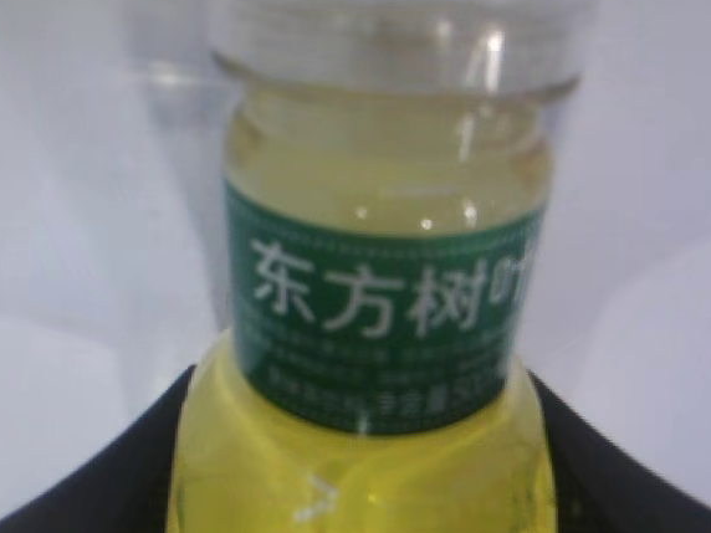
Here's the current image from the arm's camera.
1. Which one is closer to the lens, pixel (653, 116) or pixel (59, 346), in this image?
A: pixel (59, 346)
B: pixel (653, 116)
B: pixel (653, 116)
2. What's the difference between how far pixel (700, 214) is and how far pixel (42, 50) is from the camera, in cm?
2.8cm
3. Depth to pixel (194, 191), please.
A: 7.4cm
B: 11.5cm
B: 11.5cm
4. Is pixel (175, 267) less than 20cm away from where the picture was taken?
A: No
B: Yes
B: Yes
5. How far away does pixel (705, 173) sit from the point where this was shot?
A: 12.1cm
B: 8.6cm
A: 12.1cm
